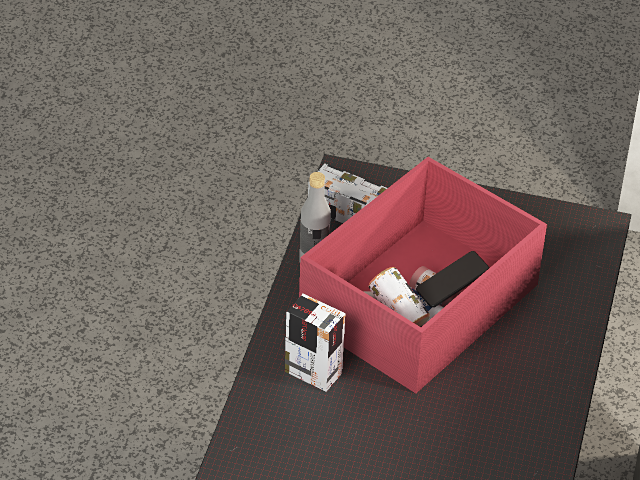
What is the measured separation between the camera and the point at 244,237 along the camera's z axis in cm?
524.6

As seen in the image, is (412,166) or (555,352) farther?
(412,166)

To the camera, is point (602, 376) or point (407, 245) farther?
point (602, 376)

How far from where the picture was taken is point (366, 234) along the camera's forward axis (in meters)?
4.019

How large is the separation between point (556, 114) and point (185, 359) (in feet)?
4.582

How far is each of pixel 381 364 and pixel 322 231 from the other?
1.031 feet

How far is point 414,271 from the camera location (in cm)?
408.4

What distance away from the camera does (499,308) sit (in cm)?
397.2

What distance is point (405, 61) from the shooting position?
5.801 metres

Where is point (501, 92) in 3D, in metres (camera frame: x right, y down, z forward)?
(0.520, -0.422, 5.712)

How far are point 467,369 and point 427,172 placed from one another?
0.447 m

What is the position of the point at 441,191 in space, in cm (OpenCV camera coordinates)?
(25.0, -10.0, 410.5)

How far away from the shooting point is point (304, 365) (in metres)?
3.830

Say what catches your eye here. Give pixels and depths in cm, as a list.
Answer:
- phone (452,279): 394.4 cm
- can (398,296): 385.3 cm

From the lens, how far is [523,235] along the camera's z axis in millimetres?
4005

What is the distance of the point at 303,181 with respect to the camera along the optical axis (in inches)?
213.06

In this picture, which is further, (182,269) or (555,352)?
(182,269)

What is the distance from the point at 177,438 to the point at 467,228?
1.026 m
